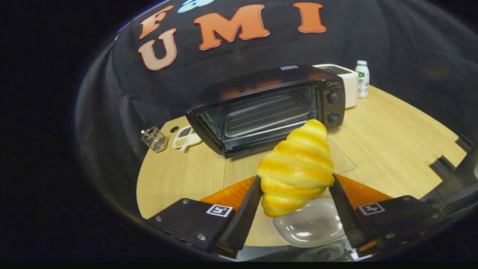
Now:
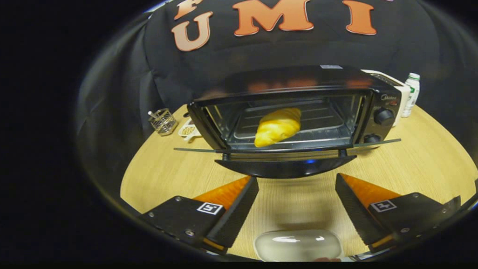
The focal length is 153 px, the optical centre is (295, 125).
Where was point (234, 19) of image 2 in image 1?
[196, 34]
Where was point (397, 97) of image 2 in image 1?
[340, 81]
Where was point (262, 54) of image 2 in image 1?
[228, 64]
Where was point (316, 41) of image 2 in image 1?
[274, 45]
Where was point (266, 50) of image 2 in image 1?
[230, 60]
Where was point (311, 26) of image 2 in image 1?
[267, 32]
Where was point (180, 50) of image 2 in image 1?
[150, 69]
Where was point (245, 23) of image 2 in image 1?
[207, 37]
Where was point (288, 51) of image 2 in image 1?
[250, 57]
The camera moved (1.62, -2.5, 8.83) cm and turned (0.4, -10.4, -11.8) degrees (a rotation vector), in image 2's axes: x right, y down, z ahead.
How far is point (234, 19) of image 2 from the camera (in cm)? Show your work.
In image 1: (196, 34)
Lens distortion: too large to triangulate
Depth: about 52.5 cm
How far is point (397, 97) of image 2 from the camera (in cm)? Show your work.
In image 1: (340, 81)
Lens distortion: too large to triangulate
Depth: about 20.4 cm
